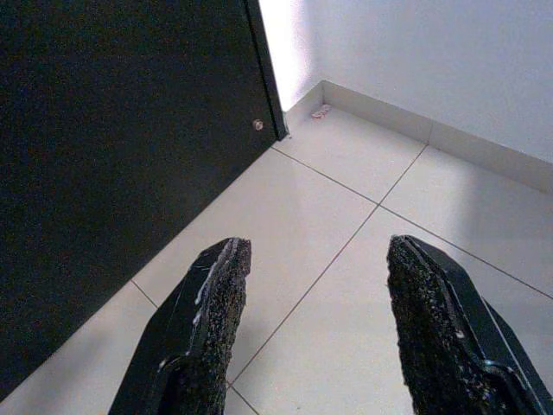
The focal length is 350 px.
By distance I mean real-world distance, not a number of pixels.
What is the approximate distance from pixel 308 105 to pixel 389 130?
27.6 cm

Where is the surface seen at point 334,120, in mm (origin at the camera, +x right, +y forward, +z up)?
(187, 1175, 268)

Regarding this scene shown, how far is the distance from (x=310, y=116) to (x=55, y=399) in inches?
41.55

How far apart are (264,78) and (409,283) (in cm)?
93.9

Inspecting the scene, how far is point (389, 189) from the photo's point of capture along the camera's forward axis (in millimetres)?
978

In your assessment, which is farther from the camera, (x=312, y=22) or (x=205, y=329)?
(x=312, y=22)

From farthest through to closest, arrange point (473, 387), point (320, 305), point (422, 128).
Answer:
point (422, 128) > point (320, 305) > point (473, 387)

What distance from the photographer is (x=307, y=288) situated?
2.822ft

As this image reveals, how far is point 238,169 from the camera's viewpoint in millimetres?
1070

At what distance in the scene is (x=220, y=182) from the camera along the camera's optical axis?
1043 mm

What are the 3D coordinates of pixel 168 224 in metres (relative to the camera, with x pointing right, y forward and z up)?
(-0.303, 0.960, -0.065)

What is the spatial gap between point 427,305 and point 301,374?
76.5 centimetres

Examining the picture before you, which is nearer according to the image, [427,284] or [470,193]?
[427,284]

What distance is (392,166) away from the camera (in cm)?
102.1

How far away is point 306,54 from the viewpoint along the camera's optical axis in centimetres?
105.0

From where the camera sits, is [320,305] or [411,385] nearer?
[411,385]

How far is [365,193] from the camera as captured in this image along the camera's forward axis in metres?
0.99

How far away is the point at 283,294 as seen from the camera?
862mm

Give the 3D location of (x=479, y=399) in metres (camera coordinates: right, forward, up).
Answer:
(0.036, 0.062, -0.036)

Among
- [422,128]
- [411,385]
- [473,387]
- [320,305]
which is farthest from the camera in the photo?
[422,128]

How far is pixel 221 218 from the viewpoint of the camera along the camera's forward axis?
102.0cm

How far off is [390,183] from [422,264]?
0.95 m

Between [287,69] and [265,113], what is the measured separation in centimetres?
14.1
